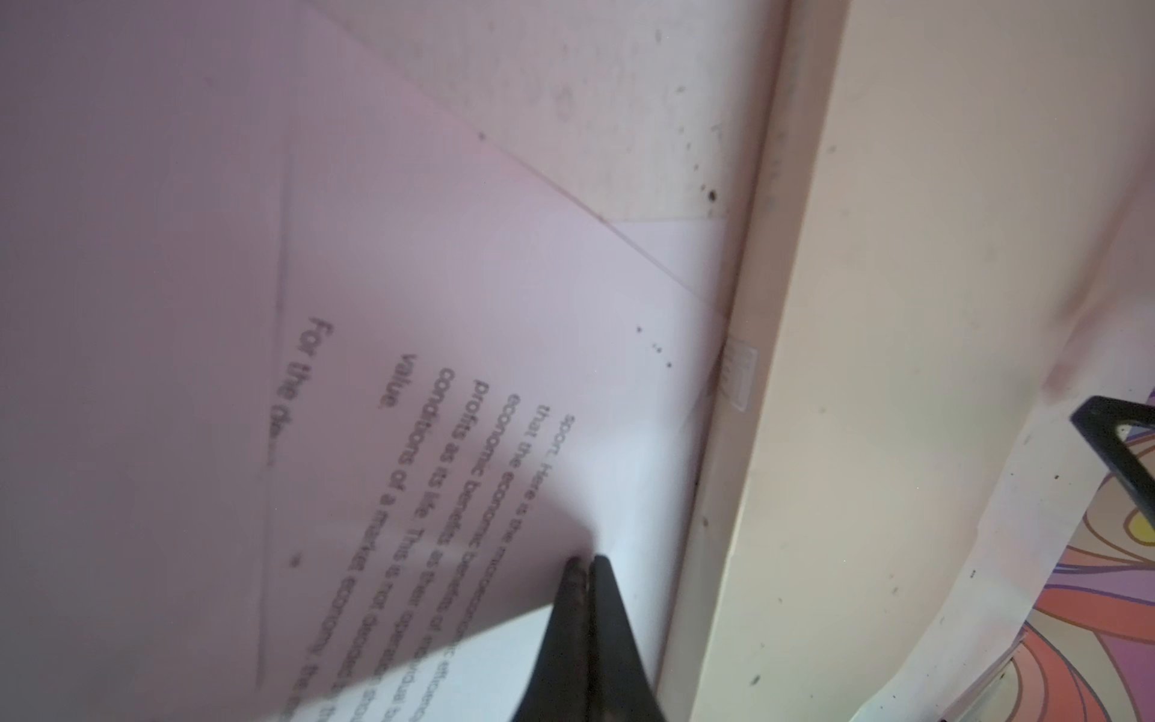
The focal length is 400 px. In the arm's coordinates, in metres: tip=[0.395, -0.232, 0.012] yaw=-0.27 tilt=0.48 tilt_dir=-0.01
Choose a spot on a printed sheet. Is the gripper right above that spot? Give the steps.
Printed sheet: pixel (474, 438)
Going straight down, the gripper lands at: (569, 579)
Error right in the picture ≈ -0.019 m
Error up in the picture ≈ 0.042 m
Picture right, in the arm's axes = (cos(yaw), sin(yaw)) = (cos(-0.27), sin(-0.27)) = (0.964, -0.267)
Picture up, in the arm's axes = (-sin(yaw), cos(yaw)) = (0.267, 0.964)
Move = error right × picture right + error up × picture up = -0.019 × (0.964, -0.267) + 0.042 × (0.267, 0.964) = (-0.007, 0.046) m
New position = tip + move = (0.395, -0.232) + (-0.007, 0.046) = (0.388, -0.186) m
Length of the move = √((-0.007)² + 0.046²) = 0.047 m
Lined up (within 0.02 m)? 0.047 ≥ 0.02, so no
